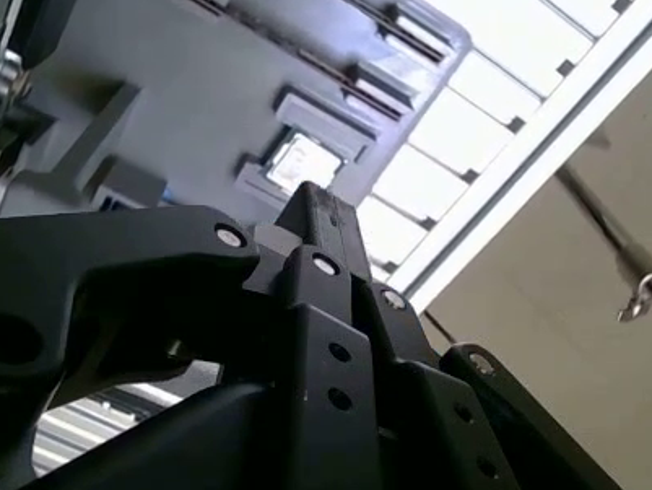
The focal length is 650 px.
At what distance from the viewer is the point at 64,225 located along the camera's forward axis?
0.089 m

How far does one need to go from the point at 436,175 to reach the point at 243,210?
0.119 m

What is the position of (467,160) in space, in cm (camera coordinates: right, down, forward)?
(8.4, -5.0, 38.7)

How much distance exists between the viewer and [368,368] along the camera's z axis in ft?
0.305

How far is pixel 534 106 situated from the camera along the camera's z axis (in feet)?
1.218

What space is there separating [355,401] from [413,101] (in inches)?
11.68

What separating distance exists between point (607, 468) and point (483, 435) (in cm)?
191.6

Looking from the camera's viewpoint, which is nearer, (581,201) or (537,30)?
(537,30)

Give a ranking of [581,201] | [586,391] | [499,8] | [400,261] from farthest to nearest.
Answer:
[586,391]
[581,201]
[400,261]
[499,8]

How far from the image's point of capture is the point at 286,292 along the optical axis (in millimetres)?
108

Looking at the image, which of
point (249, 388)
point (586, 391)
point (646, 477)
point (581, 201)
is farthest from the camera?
point (646, 477)

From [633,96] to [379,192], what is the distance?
100.4cm

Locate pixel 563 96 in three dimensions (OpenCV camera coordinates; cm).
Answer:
(13.4, -8.4, 37.1)

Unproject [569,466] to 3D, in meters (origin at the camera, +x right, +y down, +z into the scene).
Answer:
(0.037, 0.034, 0.100)

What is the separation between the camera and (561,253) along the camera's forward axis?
1.383 metres

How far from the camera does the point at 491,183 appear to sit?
39.8cm

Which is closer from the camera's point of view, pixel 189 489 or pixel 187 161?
pixel 189 489

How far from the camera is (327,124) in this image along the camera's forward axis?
356 mm

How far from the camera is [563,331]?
1498 mm

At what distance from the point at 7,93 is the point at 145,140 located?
9.2 centimetres

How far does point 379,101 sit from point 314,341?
28.2 cm

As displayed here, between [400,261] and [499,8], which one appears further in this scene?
[400,261]

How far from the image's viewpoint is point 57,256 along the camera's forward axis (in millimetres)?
83
